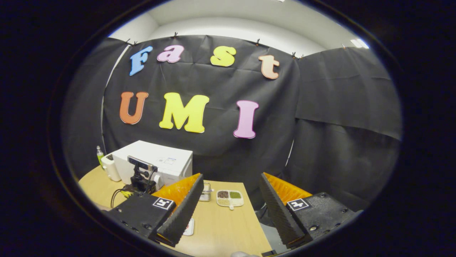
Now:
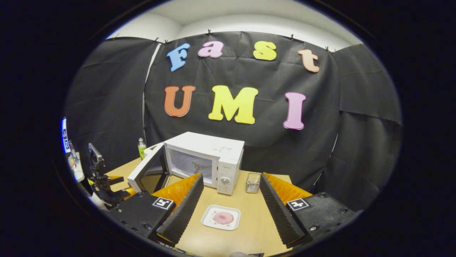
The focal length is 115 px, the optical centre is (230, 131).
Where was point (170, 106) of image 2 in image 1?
[125, 113]
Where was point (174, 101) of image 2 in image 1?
[128, 107]
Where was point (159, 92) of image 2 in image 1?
[115, 98]
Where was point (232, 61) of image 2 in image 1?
[187, 66]
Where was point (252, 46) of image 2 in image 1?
[211, 51]
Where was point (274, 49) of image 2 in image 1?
[233, 55]
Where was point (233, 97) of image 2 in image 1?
[184, 105]
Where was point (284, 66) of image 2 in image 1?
[240, 72]
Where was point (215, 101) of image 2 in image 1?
[166, 109]
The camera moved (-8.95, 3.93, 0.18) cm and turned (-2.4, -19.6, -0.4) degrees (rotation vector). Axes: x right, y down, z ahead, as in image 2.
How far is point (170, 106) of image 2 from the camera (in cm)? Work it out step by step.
Same point in image 1: (125, 113)
Lens distortion: too large to triangulate
Depth ~ 94.4 cm
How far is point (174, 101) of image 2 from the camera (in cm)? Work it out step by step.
Same point in image 1: (128, 107)
Lens distortion: too large to triangulate
Depth ~ 92.9 cm
